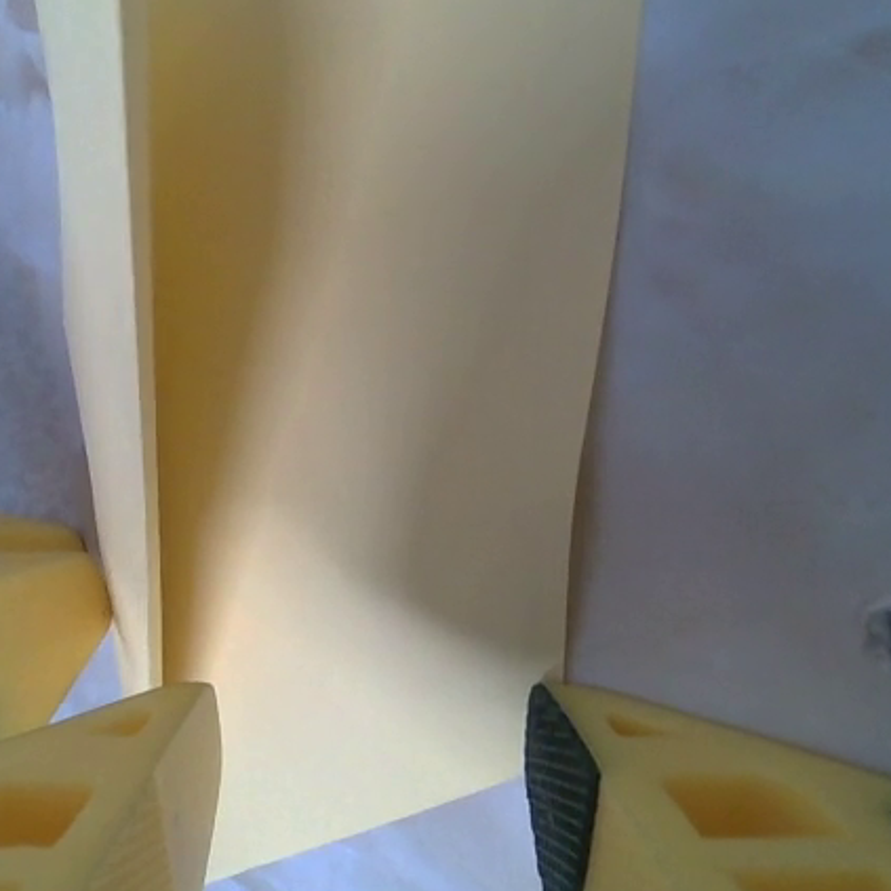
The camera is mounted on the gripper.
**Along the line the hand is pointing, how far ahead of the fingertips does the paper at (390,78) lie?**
Approximately 2.1 cm.

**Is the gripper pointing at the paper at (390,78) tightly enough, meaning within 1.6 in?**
no

